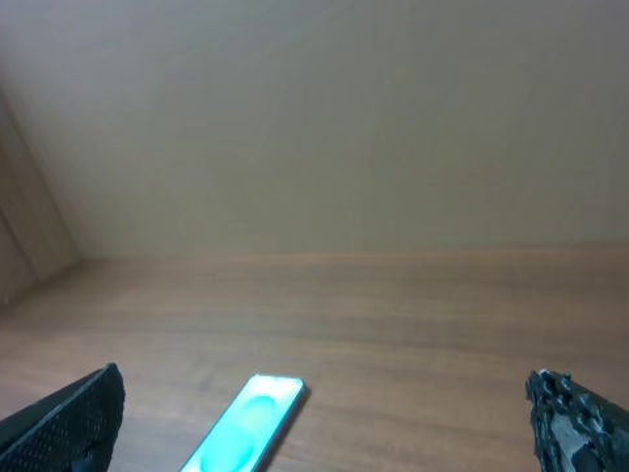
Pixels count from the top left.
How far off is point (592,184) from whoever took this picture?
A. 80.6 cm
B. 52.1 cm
B
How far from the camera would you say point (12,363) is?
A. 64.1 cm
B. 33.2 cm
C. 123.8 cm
A
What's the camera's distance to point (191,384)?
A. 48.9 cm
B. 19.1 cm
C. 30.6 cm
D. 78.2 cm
A
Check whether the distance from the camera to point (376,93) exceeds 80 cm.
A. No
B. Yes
A
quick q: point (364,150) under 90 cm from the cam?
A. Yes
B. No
A
